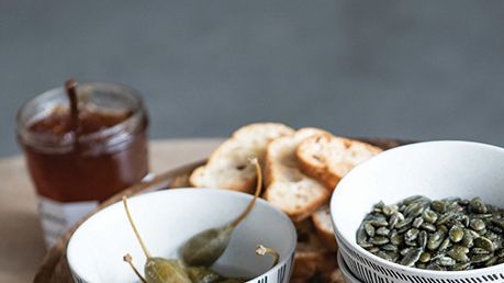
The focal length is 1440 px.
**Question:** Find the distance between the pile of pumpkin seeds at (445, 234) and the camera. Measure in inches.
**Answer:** 28.2 in

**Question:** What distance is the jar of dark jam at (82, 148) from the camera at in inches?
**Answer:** 35.4 in

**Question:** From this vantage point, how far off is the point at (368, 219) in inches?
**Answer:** 29.2 in

